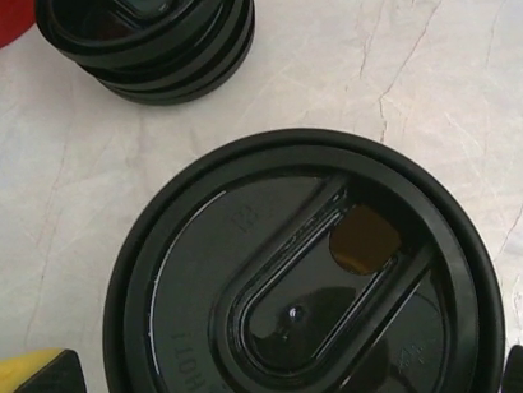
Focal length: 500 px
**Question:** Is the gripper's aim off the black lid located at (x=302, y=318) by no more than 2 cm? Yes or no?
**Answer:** yes

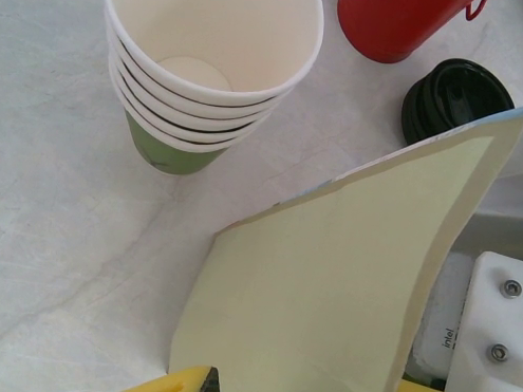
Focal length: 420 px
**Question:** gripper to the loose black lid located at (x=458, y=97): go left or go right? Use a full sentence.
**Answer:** Relative to the end effector, the loose black lid located at (x=458, y=97) falls on the right.

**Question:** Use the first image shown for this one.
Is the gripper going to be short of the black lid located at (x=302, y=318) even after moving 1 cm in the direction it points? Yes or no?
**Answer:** yes

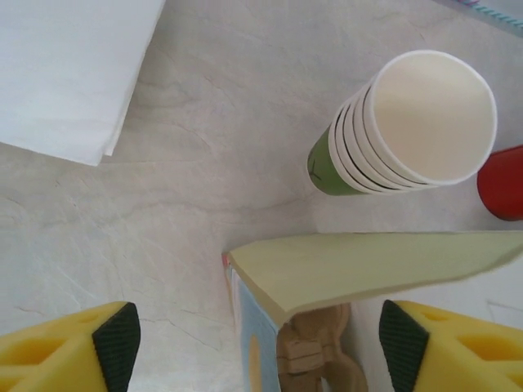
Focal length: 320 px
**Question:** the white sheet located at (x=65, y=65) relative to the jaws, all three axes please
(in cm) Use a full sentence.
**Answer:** The hand-frame displacement from the fingertips to the white sheet located at (x=65, y=65) is 16.6 cm left, 5.5 cm up and 22.8 cm forward.

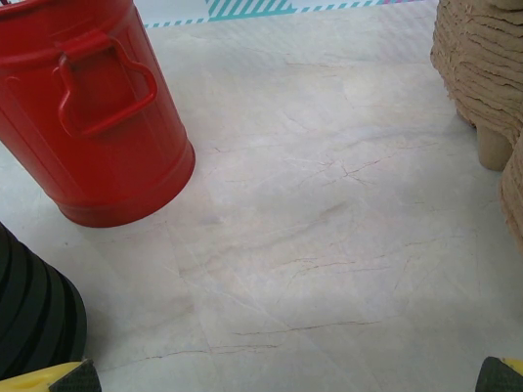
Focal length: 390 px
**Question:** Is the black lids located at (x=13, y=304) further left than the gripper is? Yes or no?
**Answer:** yes

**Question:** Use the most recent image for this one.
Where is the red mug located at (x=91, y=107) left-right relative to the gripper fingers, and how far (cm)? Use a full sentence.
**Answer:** The sideways correction needed to align the end effector with the red mug located at (x=91, y=107) is 8.5 cm left.

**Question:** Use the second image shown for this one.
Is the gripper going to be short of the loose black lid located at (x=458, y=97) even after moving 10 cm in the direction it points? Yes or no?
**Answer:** yes

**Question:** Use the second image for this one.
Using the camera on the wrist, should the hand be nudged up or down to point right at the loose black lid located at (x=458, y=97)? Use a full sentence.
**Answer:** In the camera picture, the jaws need to travel toward the loose black lid located at (x=458, y=97) by going up.

